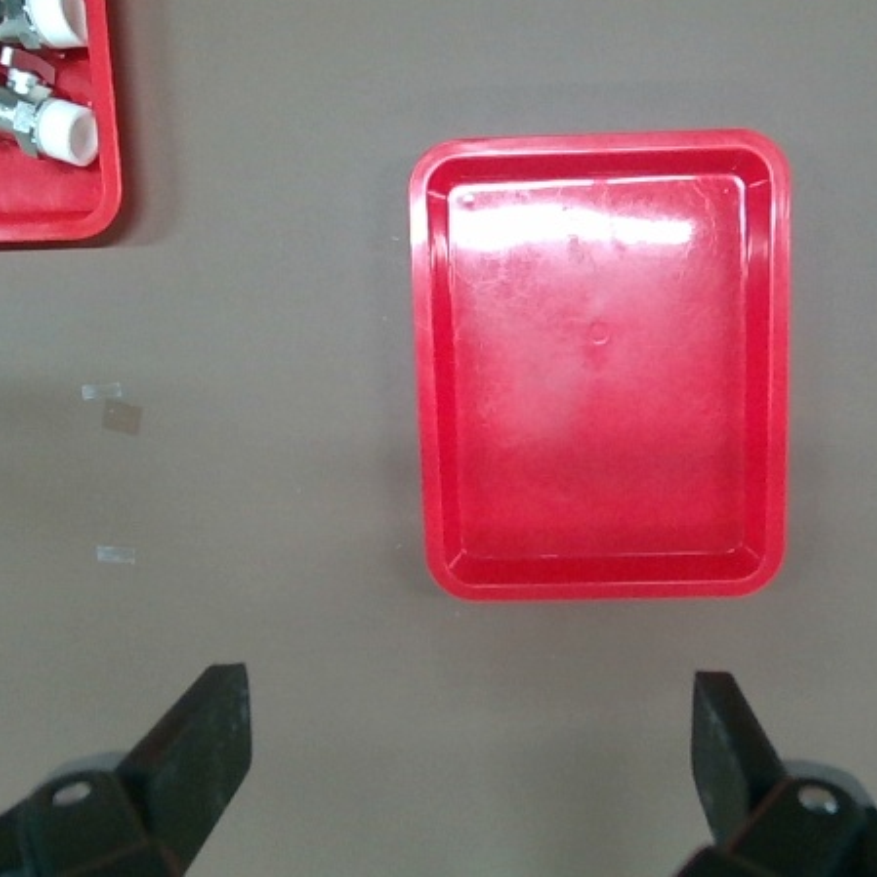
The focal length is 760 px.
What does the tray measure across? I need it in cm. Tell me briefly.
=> Somewhere near 26.3 cm.
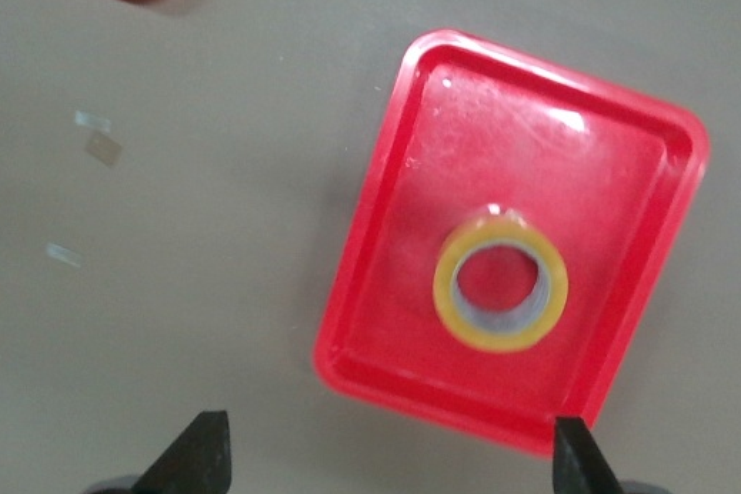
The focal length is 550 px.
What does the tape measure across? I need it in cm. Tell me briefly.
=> Somewhere near 11.3 cm.
